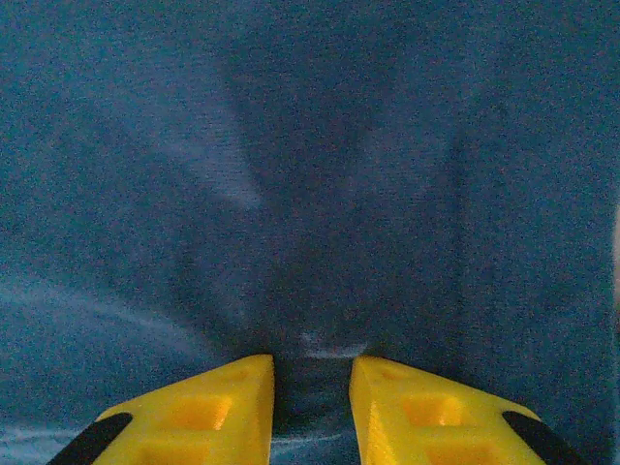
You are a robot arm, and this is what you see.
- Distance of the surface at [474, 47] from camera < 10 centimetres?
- yes
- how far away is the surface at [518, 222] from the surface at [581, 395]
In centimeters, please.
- around 4.8 centimetres
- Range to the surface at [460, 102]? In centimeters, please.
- around 6.7 centimetres
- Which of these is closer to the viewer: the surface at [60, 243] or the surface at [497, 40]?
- the surface at [497, 40]
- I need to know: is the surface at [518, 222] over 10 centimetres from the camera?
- no
